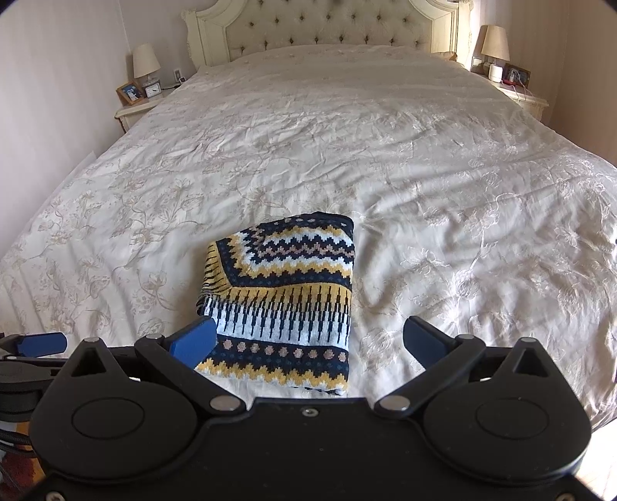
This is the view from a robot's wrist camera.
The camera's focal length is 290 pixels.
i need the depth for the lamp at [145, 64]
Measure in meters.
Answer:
1.440 meters
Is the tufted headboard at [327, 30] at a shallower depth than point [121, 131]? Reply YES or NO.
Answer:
YES
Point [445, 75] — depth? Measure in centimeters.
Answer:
95.1 centimeters
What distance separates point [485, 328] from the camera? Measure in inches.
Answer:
13.1 inches
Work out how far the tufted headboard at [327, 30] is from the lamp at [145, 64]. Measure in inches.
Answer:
52.2 inches
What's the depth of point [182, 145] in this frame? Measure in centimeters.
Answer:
65.9 centimeters
